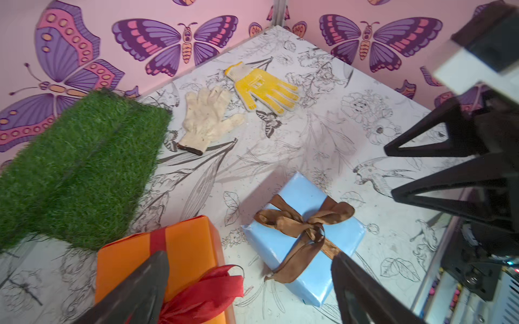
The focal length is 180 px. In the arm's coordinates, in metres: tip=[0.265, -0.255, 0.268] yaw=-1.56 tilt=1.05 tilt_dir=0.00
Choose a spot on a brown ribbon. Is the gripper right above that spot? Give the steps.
Brown ribbon: pixel (283, 219)
Spot straight below the gripper: (250, 279)
Gap right in the picture ≈ 0.045 m
Gap up in the picture ≈ 0.061 m
Picture right, in the arm's axes = (cos(yaw), sin(yaw)) = (cos(-1.56), sin(-1.56)) = (0.011, -1.000)
Picture up, in the arm's axes = (-sin(yaw), cos(yaw)) = (1.000, 0.011)
Move = gap right * picture right + gap up * picture up = 0.045 * (0.011, -1.000) + 0.061 * (1.000, 0.011) = (0.061, -0.044) m
New position = tip + move = (0.265, -0.255) + (0.061, -0.044) = (0.326, -0.299) m
Length of the move = sqrt(0.061^2 + (-0.044)^2) = 0.075 m
Lined up (within 0.02 m)? 0.075 >= 0.02, so no
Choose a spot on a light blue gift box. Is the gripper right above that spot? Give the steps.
Light blue gift box: pixel (312, 286)
Spot straight below the gripper: (250, 279)
Gap right in the picture ≈ 0.081 m
Gap up in the picture ≈ -0.010 m
Picture right, in the arm's axes = (cos(yaw), sin(yaw)) = (cos(-1.56), sin(-1.56)) = (0.011, -1.000)
Picture up, in the arm's axes = (-sin(yaw), cos(yaw)) = (1.000, 0.011)
Move = gap right * picture right + gap up * picture up = 0.081 * (0.011, -1.000) + (-0.010) * (1.000, 0.011) = (-0.009, -0.081) m
New position = tip + move = (0.265, -0.255) + (-0.009, -0.081) = (0.256, -0.336) m
Length of the move = sqrt((-0.009)^2 + (-0.081)^2) = 0.081 m
Lined up (within 0.02 m)? 0.081 >= 0.02, so no
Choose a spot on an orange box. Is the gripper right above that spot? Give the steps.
Orange box: pixel (193, 243)
Spot straight below the gripper: (250, 279)
Gap right in the picture ≈ -0.073 m
Gap up in the picture ≈ 0.034 m
Picture right, in the arm's axes = (cos(yaw), sin(yaw)) = (cos(-1.56), sin(-1.56)) = (0.011, -1.000)
Picture up, in the arm's axes = (-sin(yaw), cos(yaw)) = (1.000, 0.011)
Move = gap right * picture right + gap up * picture up = -0.073 * (0.011, -1.000) + 0.034 * (1.000, 0.011) = (0.033, 0.073) m
New position = tip + move = (0.265, -0.255) + (0.033, 0.073) = (0.298, -0.182) m
Length of the move = sqrt(0.033^2 + 0.073^2) = 0.080 m
Lined up (within 0.02 m)? 0.080 >= 0.02, so no
